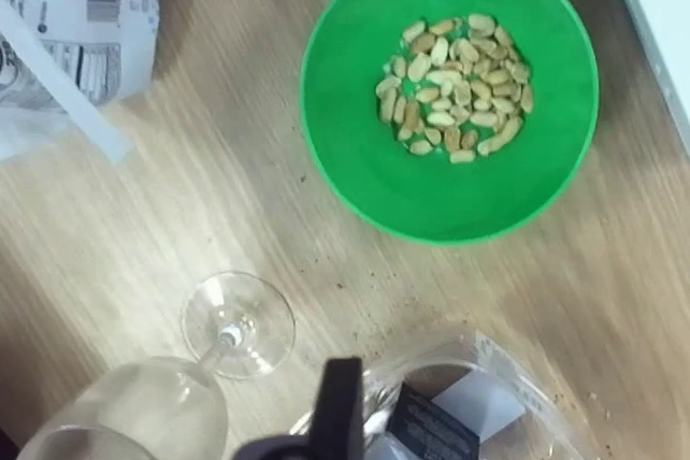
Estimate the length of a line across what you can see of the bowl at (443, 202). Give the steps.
Physical size ≈ 15.9 cm
Edges: (301, 92), (598, 92)
Size in pixels = 598 - 301 = 297 px
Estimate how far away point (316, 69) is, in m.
0.424
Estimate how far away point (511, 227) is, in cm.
43.7
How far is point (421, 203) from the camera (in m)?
0.468
